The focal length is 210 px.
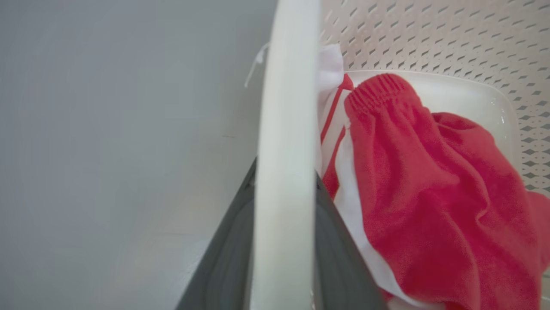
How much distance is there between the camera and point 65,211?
18.5cm

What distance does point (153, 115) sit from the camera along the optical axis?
19.5 cm

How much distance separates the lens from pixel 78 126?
18.8cm

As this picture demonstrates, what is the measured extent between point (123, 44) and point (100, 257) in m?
0.20

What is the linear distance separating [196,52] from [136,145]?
0.10 meters

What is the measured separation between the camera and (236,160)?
0.20 m

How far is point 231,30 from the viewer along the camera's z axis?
0.672ft

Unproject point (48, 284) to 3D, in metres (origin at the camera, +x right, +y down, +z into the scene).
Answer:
(-0.212, 0.128, 0.180)

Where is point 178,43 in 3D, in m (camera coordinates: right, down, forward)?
(-0.092, -0.100, 0.199)

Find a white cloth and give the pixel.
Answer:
(330, 78)

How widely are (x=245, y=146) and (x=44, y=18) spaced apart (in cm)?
23.1

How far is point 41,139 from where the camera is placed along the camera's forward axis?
0.606 ft

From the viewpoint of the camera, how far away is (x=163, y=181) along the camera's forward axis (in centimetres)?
19.4

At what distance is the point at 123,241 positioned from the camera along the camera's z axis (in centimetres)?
18.9

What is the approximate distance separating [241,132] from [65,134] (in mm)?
162
